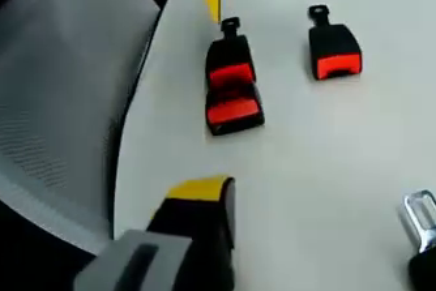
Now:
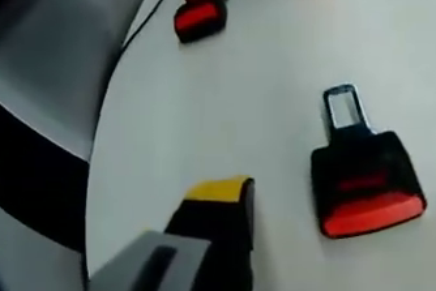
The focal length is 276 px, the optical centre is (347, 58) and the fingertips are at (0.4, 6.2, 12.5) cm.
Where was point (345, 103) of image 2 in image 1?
[425, 207]
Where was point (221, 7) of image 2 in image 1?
[256, 97]
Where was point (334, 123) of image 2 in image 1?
[417, 226]
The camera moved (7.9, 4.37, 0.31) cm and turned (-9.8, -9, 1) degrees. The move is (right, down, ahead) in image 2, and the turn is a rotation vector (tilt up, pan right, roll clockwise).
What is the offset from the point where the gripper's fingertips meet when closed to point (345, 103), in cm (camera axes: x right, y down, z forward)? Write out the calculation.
In image 1: (425, 207)
Lens distortion: too large to triangulate
Estimated depth ~ 15.4 cm
Right of the camera = (x - centre x) * depth / focal length = (345 - 347) * 15.4 / 276 = -0.1 cm
Down from the camera = (y - centre y) * depth / focal length = (103 - 58) * 15.4 / 276 = 2.5 cm
Offset = (right, down, depth) - fingertips = (-0.1, 2.5, 15.4) - (0.4, 6.2, 12.5) = (-0.5, -3.7, 2.9) cm
If I closed now, would that point be between the fingertips? no
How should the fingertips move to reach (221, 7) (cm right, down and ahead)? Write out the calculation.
In image 1: (256, 97)
Lens distortion: too large to triangulate
Estimated depth ~ 23.5 cm
Right of the camera ~ -11.7 cm
Down from the camera ~ -4.8 cm
Offset = (right, down, depth) - fingertips = (-11.7, -4.8, 23.5) - (0.4, 6.2, 12.5) = (-12.1, -11.0, 11.0) cm
If I closed now, would that point be between the fingertips? no
